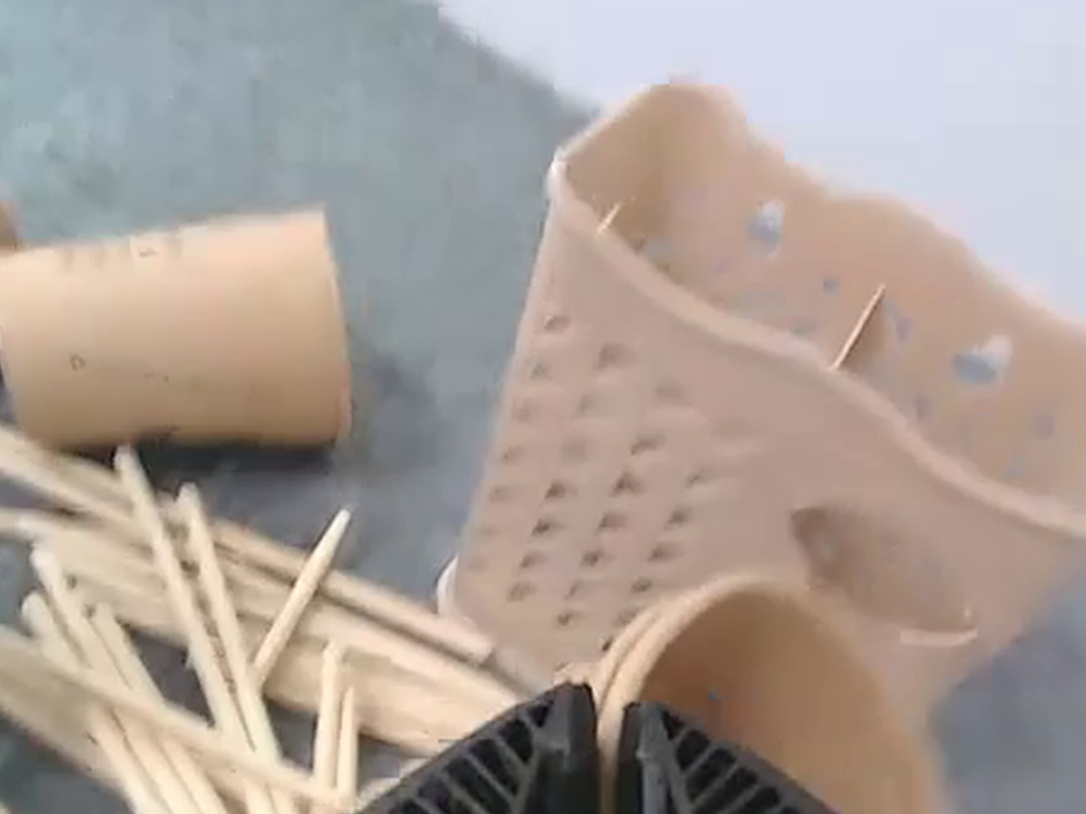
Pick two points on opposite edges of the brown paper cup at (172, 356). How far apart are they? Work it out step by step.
Physical span: about 6.0 cm
Endpoints: (160, 232), (181, 438)
Apparent span = sqrt((181 - 160)^2 + (438 - 232)^2) = 207 px
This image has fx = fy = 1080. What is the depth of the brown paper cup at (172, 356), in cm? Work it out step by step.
Depth = focal length * physical span / apparent span = 1080 * 6.0 / 207 = 31.3 cm
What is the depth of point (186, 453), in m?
0.331
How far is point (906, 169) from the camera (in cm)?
52.1
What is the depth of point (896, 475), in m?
0.229
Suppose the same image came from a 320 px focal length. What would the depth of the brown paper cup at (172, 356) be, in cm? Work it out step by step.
Depth = focal length * physical span / apparent span = 320 * 6.0 / 207 = 9.3 cm
